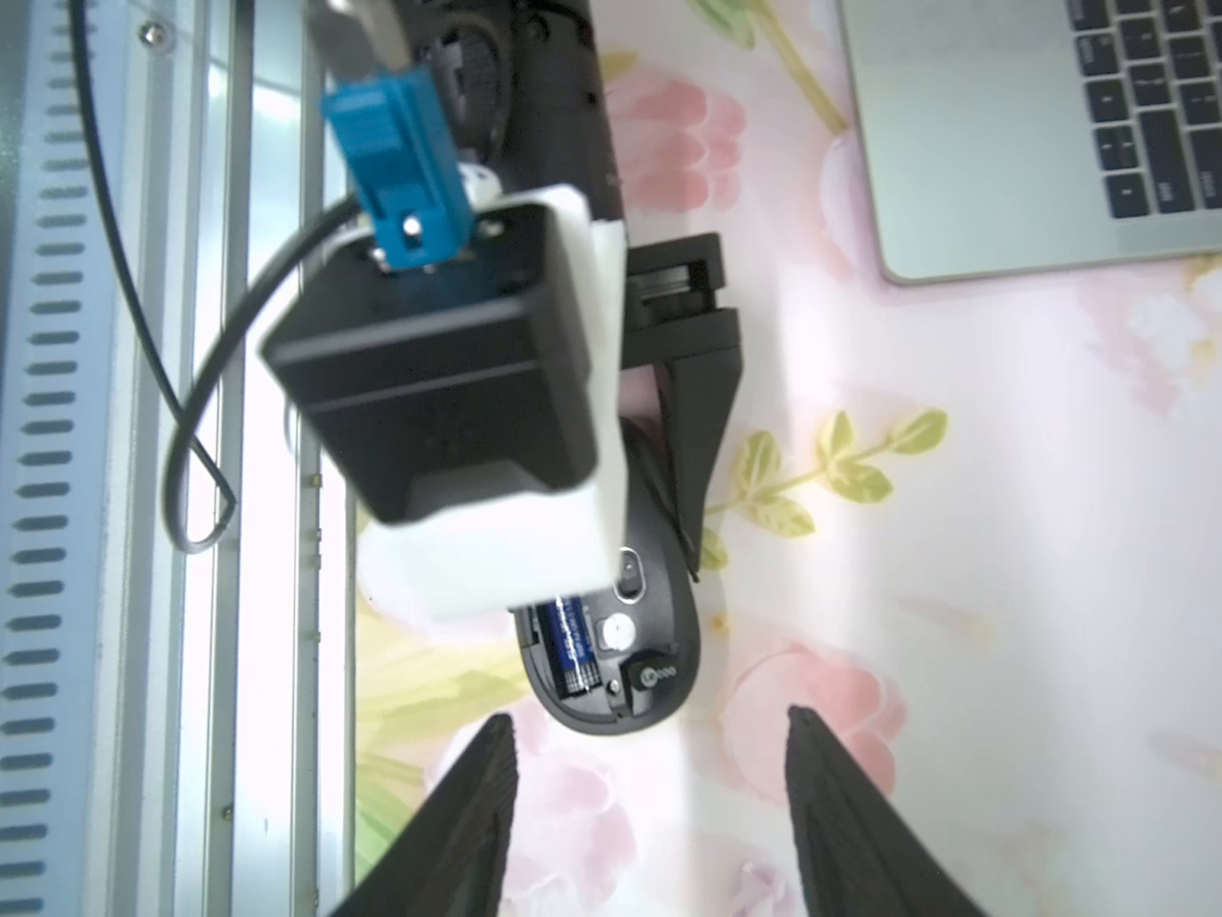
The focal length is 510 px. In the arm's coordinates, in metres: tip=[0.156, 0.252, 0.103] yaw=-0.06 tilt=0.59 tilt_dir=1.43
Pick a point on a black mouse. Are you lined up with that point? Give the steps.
Black mouse: pixel (611, 647)
Going straight down, the gripper lands at: (638, 650)
Gap right in the picture ≈ -0.008 m
Gap up in the picture ≈ 0.001 m
Picture right, in the arm's axes = (cos(yaw), sin(yaw)) = (cos(-0.06), sin(-0.06)) = (0.998, -0.060)
Picture up, in the arm's axes = (-sin(yaw), cos(yaw)) = (0.060, 0.998)
Move = gap right × picture right + gap up × picture up = -0.008 × (0.998, -0.060) + 0.001 × (0.060, 0.998) = (-0.008, 0.001) m
Goal = tip + move = (0.156, 0.252) + (-0.008, 0.001) = (0.148, 0.253) m
Length of the move = √((-0.008)² + 0.001²) = 0.008 m
Lined up (within 0.02 m)? 0.008 < 0.02, so yes
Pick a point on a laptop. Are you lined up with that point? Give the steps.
Laptop: pixel (1074, 131)
Going straight down, the gripper lands at: (638, 650)
Gap right in the picture ≈ 0.175 m
Gap up in the picture ≈ 0.183 m
Picture right, in the arm's axes = (cos(yaw), sin(yaw)) = (cos(-0.06), sin(-0.06)) = (0.998, -0.060)
Picture up, in the arm's axes = (-sin(yaw), cos(yaw)) = (0.060, 0.998)
Move = gap right × picture right + gap up × picture up = 0.175 × (0.998, -0.060) + 0.183 × (0.060, 0.998) = (0.186, 0.172) m
Goal = tip + move = (0.156, 0.252) + (0.186, 0.172) = (0.342, 0.424) m
Length of the move = √(0.186² + 0.172²) = 0.253 m
Lined up (within 0.02 m)? 0.253 ≥ 0.02, so no
